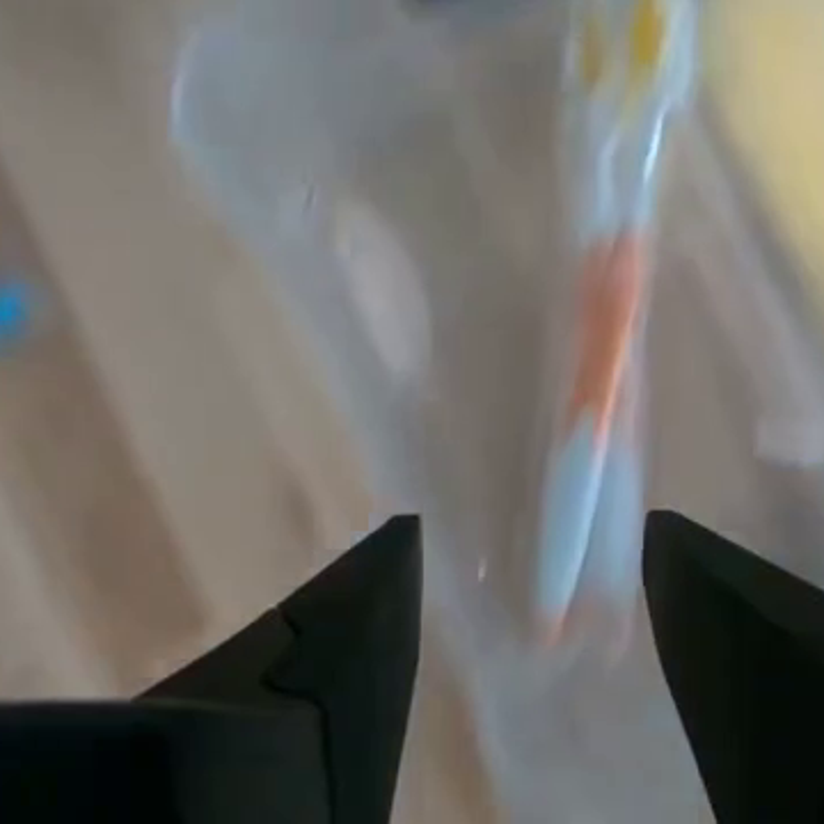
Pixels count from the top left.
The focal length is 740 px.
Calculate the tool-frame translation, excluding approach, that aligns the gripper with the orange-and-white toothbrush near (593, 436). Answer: Right 27 mm and down 35 mm.
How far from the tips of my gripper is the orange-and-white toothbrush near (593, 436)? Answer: Roughly 131 mm.
